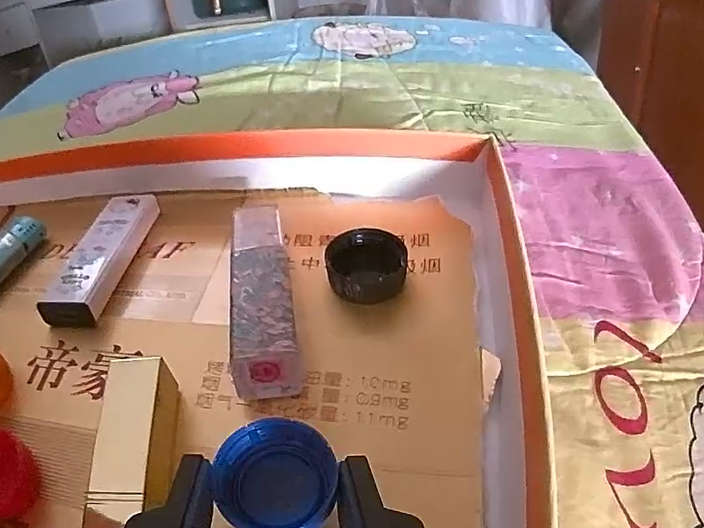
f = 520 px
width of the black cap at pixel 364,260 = 2.9 centimeters
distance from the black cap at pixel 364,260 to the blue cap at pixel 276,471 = 9.2 centimeters
